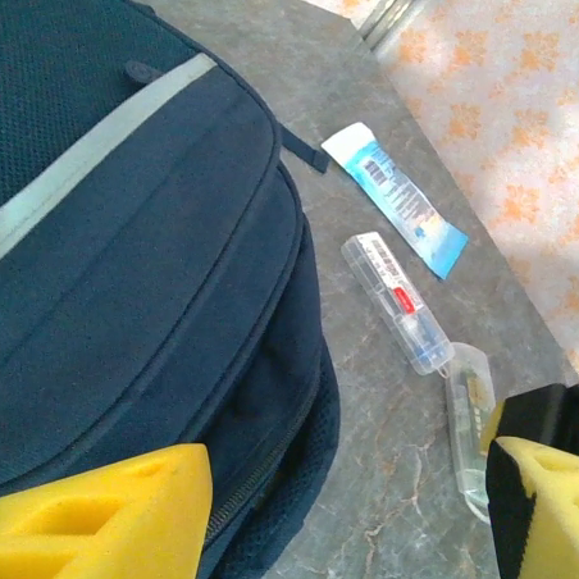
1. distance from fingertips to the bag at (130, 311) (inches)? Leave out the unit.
4.0
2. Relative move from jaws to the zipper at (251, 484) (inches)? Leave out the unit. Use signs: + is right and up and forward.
(-1.5, -3.5, 3.0)
